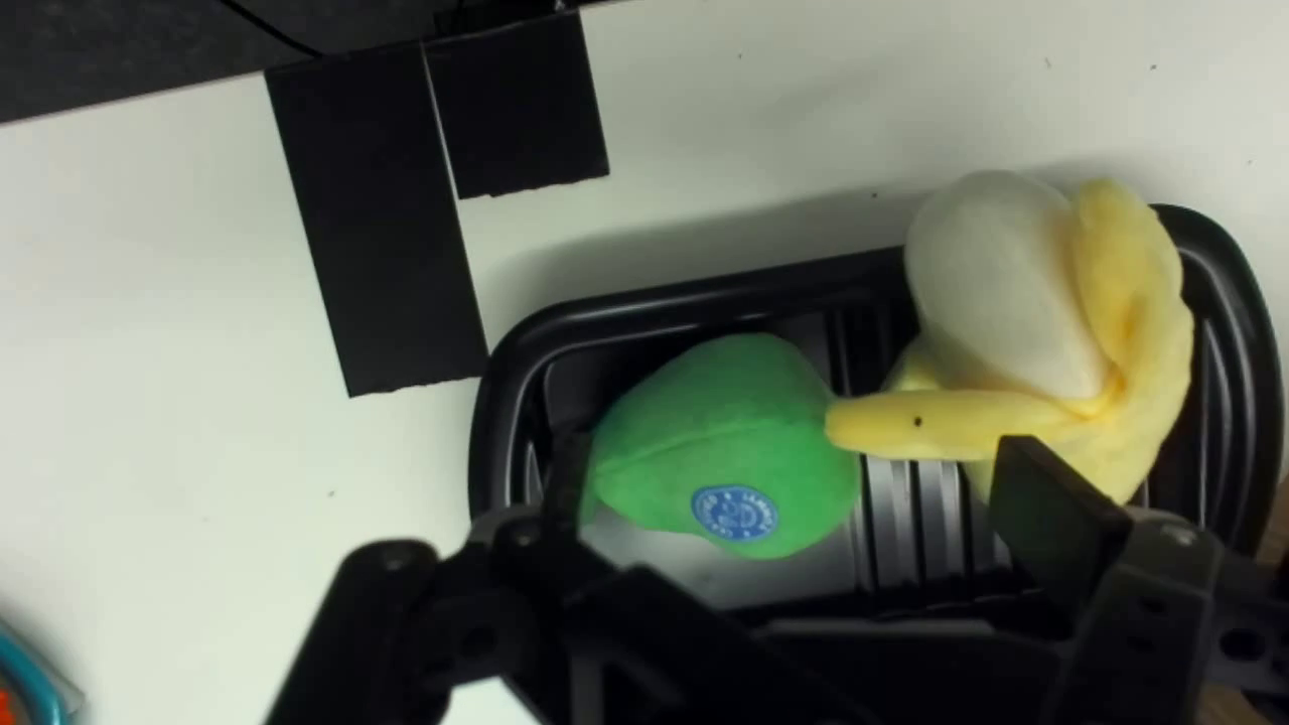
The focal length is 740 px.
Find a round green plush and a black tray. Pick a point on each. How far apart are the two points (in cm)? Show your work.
Round green plush: at (726, 442), depth: about 19.9 cm
Black tray: at (695, 303), depth: about 22.3 cm
Offset across the image: about 4.0 cm
Depth offset = 22.3 - 19.9 = 2.4 cm
Straight-line distance = sqrt(offset across the image^2 + depth offset^2) = sqrt(4.0^2 + 2.4^2) = 4.7 cm
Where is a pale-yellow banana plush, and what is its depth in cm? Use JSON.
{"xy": [1139, 341], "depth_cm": 17.3}
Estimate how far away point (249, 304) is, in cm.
24.7
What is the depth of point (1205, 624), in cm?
8.8
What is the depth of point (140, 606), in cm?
27.2
